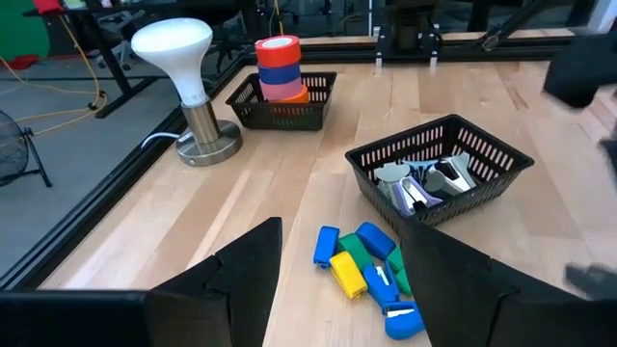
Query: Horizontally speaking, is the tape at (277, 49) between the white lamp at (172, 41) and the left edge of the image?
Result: No
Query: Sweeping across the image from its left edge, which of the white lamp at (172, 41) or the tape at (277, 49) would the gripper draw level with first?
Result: The white lamp
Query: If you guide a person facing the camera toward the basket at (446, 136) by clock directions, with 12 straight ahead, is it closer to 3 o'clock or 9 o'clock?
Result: 9 o'clock
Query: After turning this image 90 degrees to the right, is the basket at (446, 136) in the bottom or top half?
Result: Bottom
